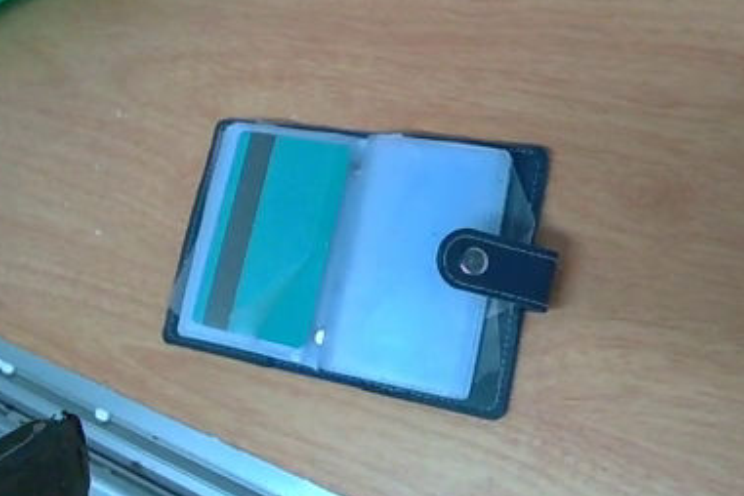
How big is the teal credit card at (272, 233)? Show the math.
Physical span ≈ 8.5 cm
Edge pixels: (248, 335), (295, 138)
Apparent span = √((295 - 248)² + (335 - 138)²) = 203 px
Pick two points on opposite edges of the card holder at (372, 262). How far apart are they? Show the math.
Physical span ≈ 10.0 cm
Edge pixels: (339, 381), (398, 134)
Apparent span = √((398 - 339)² + (381 - 134)²) = 254 px
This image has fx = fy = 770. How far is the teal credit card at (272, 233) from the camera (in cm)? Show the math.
Distance from the camera = focal length · physical span / apparent span = 770 · 8.5 / 203 = 32.2 cm
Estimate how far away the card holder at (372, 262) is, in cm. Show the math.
Distance from the camera = focal length · physical span / apparent span = 770 · 10.0 / 254 = 30.3 cm
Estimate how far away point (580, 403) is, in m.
0.270
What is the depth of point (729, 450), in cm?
24.8
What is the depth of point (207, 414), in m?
0.326
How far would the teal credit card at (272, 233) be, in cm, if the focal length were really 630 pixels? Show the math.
Distance from the camera = focal length · physical span / apparent span = 630 · 8.5 / 203 = 26.4 cm
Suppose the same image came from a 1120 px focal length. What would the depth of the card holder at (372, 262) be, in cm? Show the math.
Distance from the camera = focal length · physical span / apparent span = 1120 · 10.0 / 254 = 44.1 cm
